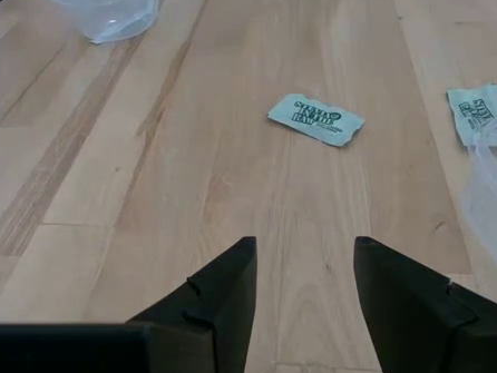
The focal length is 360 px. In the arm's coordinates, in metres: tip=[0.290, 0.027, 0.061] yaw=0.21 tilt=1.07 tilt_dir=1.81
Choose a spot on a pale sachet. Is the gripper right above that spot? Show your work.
Pale sachet: pixel (325, 121)
Going straight down, the gripper lands at: (303, 330)
Offset right in the picture ≈ 0.022 m
Offset up in the picture ≈ 0.138 m
Picture right, in the arm's axes = (cos(yaw), sin(yaw)) = (cos(0.21), sin(0.21)) = (0.978, 0.208)
Picture up, in the arm's axes = (-sin(yaw), cos(yaw)) = (-0.208, 0.978)
Move = offset right · picture right + offset up · picture up = 0.022 · (0.978, 0.208) + 0.138 · (-0.208, 0.978) = (-0.007, 0.140) m
Target = tip + move = (0.290, 0.027) + (-0.007, 0.140) = (0.283, 0.167) m
Distance to move = √((-0.007)² + 0.140²) = 0.140 m
Lined up (within 0.02 m)? 0.140 ≥ 0.02, so no
